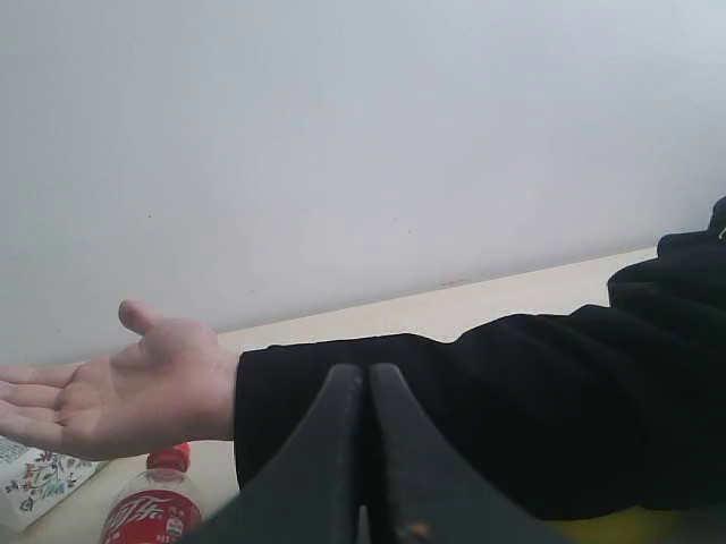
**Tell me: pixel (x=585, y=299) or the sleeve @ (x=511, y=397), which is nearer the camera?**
the sleeve @ (x=511, y=397)

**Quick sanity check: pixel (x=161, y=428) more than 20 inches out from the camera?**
no

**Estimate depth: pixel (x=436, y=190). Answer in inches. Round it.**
around 27 inches

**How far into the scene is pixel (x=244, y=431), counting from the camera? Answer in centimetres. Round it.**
around 29 centimetres

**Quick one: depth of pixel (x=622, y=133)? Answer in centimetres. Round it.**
around 67 centimetres

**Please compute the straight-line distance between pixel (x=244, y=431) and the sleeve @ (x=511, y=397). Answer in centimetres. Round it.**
around 13 centimetres

